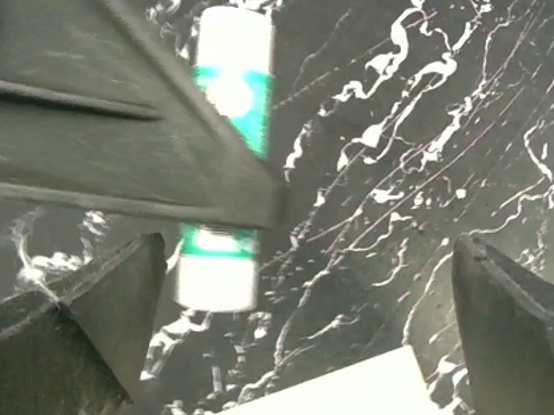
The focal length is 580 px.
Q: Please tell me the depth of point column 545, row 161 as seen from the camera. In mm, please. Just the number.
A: 382
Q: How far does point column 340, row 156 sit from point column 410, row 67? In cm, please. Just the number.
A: 8.9
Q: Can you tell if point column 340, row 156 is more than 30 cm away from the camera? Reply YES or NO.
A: YES
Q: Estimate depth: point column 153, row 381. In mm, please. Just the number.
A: 437
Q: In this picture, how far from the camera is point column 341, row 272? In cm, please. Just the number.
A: 41.0
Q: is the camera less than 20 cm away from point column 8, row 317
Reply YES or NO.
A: YES
